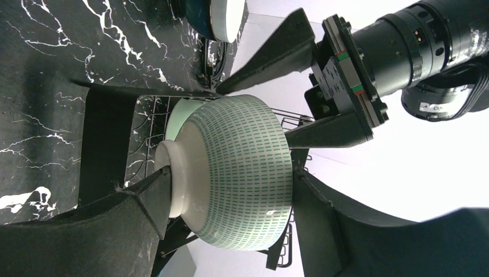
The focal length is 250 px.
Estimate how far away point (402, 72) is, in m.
0.178
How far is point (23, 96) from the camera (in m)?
0.202
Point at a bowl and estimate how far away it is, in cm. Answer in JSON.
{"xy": [242, 173], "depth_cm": 13.4}
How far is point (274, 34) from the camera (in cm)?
16.8
